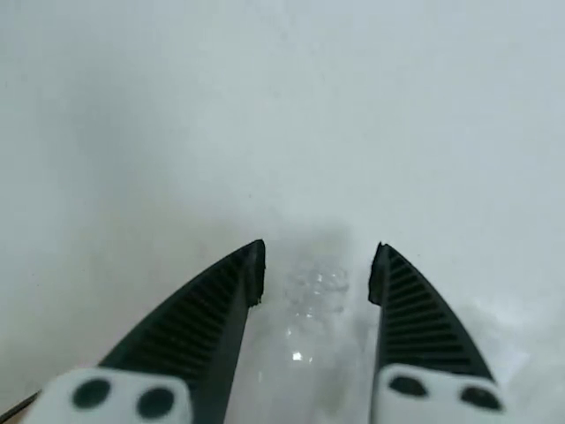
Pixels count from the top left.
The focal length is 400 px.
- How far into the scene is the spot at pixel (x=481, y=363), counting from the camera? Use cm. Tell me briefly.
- The spot at pixel (x=481, y=363) sits 8.5 centimetres from the camera.
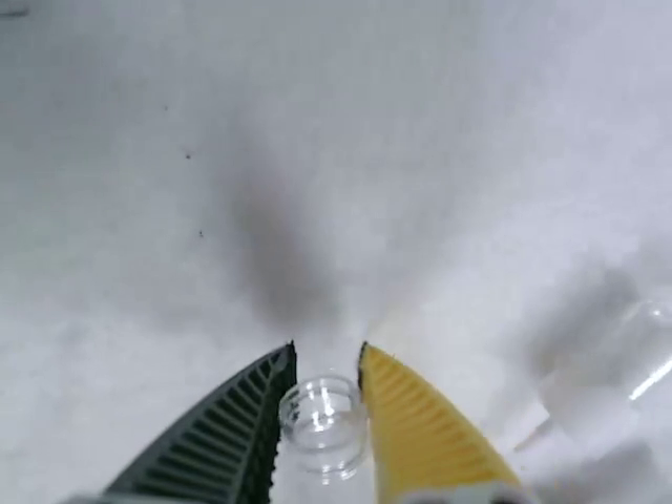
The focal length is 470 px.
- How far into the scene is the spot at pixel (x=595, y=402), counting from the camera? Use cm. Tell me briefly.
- The spot at pixel (x=595, y=402) sits 15.5 centimetres from the camera.
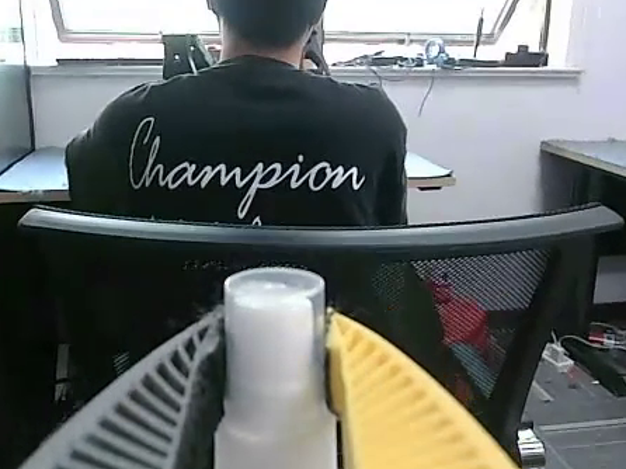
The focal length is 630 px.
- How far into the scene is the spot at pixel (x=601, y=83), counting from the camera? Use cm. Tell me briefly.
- The spot at pixel (x=601, y=83) sits 225.3 centimetres from the camera.
